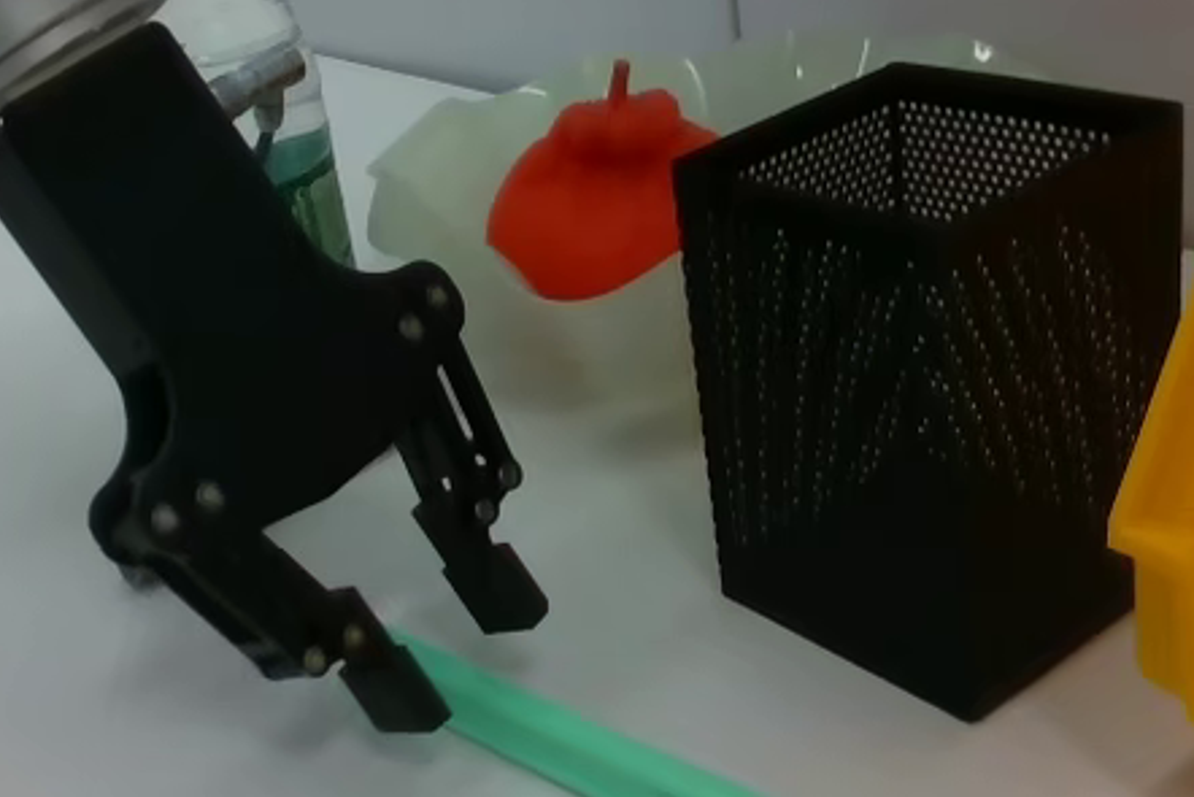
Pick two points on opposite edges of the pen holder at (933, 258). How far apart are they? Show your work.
Real size ≈ 13.6 cm
Opposite edges: (929, 68), (929, 698)
Size in pixels = 698 − 68 = 630 px
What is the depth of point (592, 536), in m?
0.417
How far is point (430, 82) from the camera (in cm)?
81.2
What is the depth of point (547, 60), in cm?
75.2
